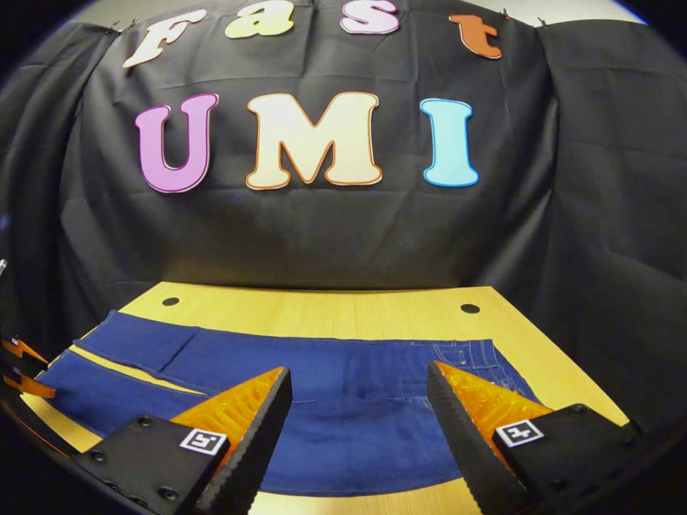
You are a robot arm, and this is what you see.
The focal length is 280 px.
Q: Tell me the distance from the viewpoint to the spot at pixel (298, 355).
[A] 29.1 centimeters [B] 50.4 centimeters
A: [B]
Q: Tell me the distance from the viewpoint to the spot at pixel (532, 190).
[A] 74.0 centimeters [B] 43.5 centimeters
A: [A]
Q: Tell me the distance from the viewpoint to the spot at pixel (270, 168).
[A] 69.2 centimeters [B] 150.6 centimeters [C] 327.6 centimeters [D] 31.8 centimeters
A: [A]
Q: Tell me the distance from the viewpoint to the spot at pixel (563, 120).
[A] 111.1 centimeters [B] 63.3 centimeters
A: [B]
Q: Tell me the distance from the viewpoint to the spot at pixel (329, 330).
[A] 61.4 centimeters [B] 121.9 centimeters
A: [A]
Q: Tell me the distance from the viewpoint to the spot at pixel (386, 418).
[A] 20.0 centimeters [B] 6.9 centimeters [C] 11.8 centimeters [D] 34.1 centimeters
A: [D]
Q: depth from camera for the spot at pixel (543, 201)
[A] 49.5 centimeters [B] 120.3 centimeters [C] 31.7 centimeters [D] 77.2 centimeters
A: [D]
